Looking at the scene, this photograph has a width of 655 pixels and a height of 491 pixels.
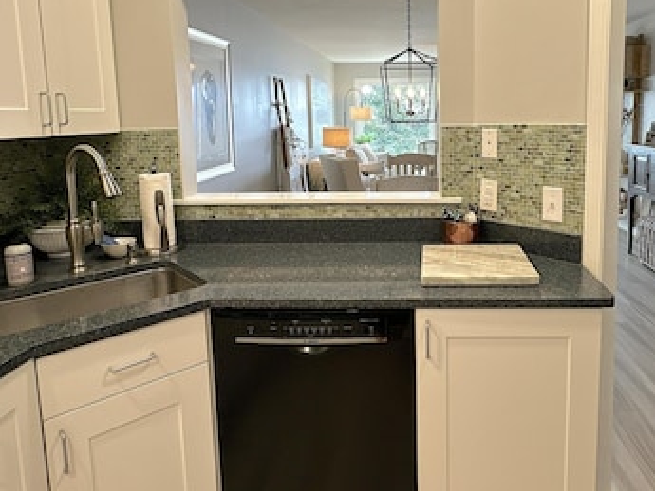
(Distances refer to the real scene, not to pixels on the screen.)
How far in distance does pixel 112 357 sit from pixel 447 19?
4.95 feet

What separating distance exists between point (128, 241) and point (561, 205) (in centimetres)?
155

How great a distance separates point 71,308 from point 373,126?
9575mm

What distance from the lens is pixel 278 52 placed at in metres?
5.91

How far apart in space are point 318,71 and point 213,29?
4.74m

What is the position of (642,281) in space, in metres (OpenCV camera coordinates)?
(2.57, 0.30, 3.89)

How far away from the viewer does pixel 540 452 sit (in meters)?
1.55

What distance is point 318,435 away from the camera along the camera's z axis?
5.44 ft

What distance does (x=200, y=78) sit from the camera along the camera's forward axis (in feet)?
12.1

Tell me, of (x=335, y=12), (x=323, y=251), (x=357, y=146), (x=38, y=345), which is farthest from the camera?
(x=357, y=146)

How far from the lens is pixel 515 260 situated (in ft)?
5.33

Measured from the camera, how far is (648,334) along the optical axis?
3.02 meters

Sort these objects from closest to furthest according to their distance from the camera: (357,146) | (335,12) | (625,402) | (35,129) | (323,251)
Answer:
(35,129), (323,251), (625,402), (335,12), (357,146)

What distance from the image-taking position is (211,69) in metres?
3.93

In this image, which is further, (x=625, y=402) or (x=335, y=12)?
(x=335, y=12)

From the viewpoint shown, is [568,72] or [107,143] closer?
[568,72]

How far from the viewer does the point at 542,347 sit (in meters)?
1.46

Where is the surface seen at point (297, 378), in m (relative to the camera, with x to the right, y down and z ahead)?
(-0.07, 0.38, 1.62)

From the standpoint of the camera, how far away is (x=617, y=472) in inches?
78.9

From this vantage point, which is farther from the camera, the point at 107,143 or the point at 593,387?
the point at 107,143

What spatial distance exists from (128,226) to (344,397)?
115cm

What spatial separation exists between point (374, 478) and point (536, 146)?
1189mm

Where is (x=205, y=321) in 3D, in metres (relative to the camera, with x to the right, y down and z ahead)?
(-0.33, 0.20, 1.61)
